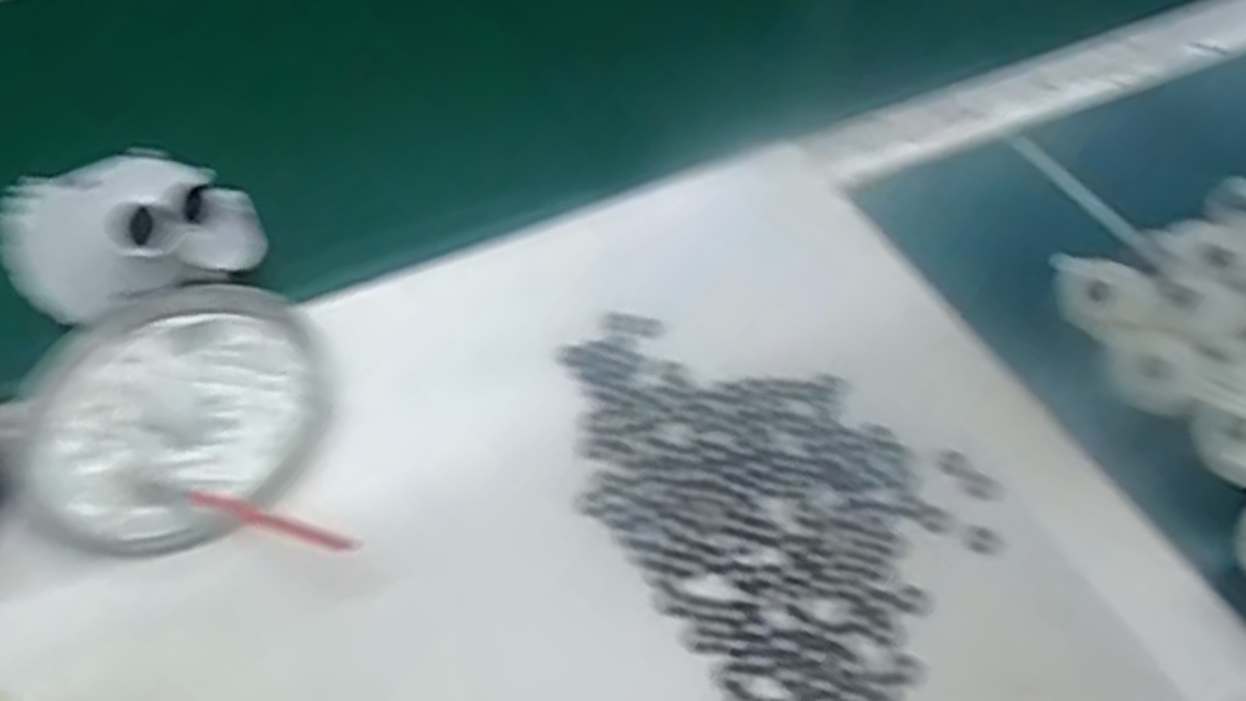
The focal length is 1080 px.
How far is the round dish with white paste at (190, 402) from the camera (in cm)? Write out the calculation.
Endpoints: (23, 418), (329, 418)
Actual span ≈ 13.4 cm
Span in pixels = 329 - 23 = 306 px
Depth = focal length × actual span / span in pixels = 1080 × 13.4 / 306 = 47.3 cm
